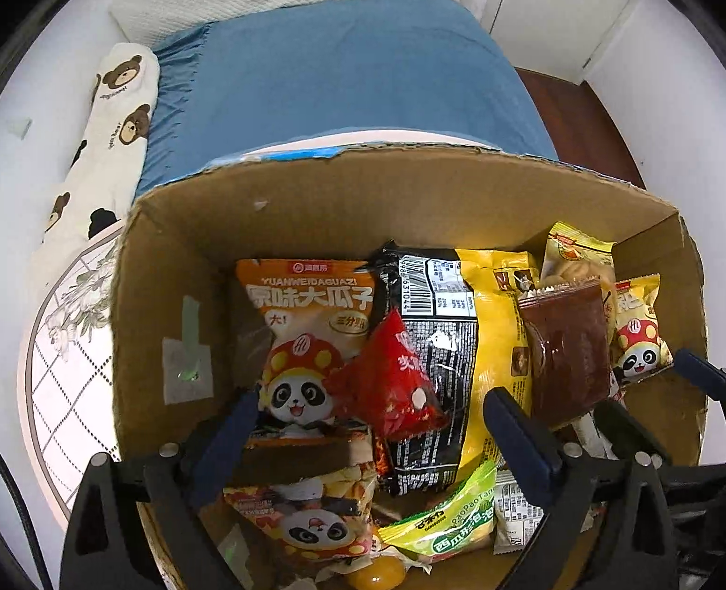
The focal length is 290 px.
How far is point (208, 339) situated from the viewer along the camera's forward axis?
0.460 ft

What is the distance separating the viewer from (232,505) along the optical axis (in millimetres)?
111

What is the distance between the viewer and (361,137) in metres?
0.233

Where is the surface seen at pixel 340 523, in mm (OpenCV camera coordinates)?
(-11, 110, 107)

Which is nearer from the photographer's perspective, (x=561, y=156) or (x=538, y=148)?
(x=538, y=148)

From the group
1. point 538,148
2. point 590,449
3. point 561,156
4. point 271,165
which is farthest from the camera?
point 561,156

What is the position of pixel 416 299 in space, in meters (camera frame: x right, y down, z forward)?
(0.027, 0.002, 0.146)

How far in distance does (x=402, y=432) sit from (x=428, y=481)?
57mm

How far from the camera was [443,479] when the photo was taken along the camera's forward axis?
13.4 centimetres

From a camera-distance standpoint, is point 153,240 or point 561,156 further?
point 561,156

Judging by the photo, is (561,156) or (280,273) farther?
(561,156)

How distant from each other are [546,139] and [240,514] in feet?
3.044

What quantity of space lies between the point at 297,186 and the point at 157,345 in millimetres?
86

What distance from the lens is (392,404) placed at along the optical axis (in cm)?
10.8

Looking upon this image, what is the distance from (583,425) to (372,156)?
0.655 feet

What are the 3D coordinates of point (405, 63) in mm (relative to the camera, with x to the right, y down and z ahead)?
(114, -640, 601)

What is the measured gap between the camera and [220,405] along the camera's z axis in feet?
0.465

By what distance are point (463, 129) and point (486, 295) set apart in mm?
597

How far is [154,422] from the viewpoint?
0.278 feet

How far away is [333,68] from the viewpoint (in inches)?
23.66

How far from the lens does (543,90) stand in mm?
1109

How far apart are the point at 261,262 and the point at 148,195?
0.074 m

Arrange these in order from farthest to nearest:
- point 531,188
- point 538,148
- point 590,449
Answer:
point 538,148, point 590,449, point 531,188
